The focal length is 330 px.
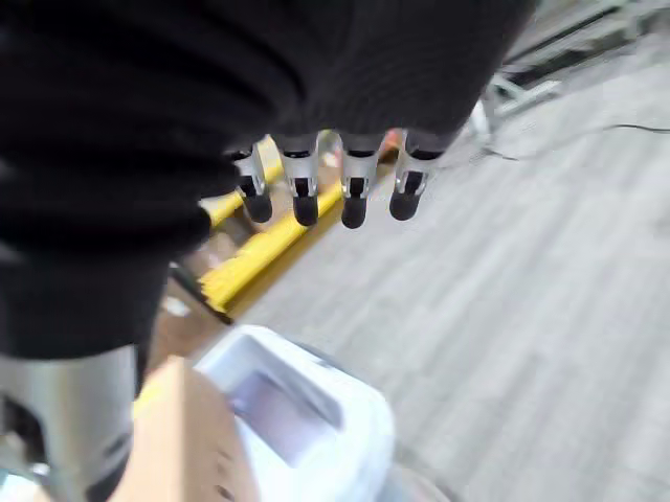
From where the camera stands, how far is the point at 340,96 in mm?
74

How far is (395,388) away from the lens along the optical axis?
90.5cm

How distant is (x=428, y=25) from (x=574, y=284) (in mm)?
1002

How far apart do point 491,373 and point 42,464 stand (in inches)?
34.96

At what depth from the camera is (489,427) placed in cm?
71.0

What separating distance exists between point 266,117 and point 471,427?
845 millimetres

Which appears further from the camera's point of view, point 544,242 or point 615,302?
point 544,242

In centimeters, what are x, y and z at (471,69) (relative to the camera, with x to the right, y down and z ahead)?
(3.6, -4.6, 7.7)

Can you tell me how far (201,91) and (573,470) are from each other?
0.789m

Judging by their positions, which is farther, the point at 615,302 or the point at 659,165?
the point at 659,165

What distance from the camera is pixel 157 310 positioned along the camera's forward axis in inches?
3.06

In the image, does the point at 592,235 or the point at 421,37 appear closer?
the point at 421,37

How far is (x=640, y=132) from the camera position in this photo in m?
1.098

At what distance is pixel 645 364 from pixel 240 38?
0.877 m

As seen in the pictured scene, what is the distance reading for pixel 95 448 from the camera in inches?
3.51

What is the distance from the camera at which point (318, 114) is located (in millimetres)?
81

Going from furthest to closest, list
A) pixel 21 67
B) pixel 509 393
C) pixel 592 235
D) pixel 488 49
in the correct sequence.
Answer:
pixel 592 235, pixel 509 393, pixel 488 49, pixel 21 67

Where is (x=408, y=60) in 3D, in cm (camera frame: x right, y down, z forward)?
(1.8, -4.3, 6.8)

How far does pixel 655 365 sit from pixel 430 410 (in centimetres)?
44.3

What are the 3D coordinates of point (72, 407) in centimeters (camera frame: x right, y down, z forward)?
(-6.0, 3.4, 8.1)

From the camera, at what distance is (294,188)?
19.5cm

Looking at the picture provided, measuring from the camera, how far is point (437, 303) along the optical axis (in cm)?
106.8

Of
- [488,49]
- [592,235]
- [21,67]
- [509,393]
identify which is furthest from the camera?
[592,235]
